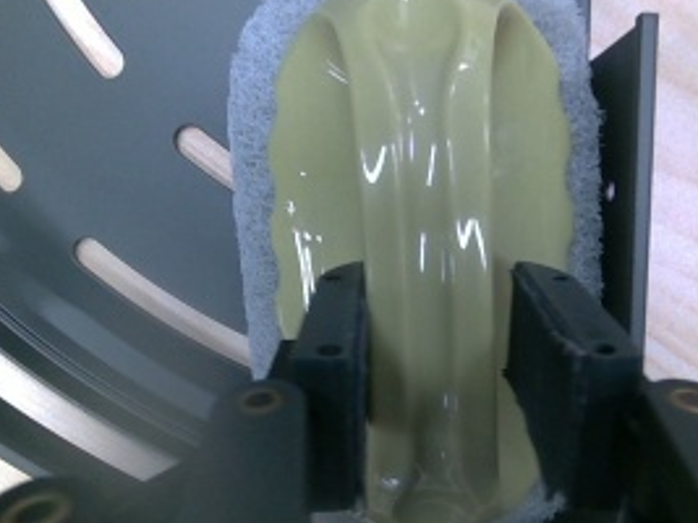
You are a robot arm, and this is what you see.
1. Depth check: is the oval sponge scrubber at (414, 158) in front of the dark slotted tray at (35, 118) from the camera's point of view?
yes
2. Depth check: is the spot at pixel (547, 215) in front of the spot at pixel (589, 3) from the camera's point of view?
yes
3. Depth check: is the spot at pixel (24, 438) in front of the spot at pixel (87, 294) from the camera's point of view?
yes
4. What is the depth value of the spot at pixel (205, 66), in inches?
5.8 in
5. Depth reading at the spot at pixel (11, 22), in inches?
5.9 in
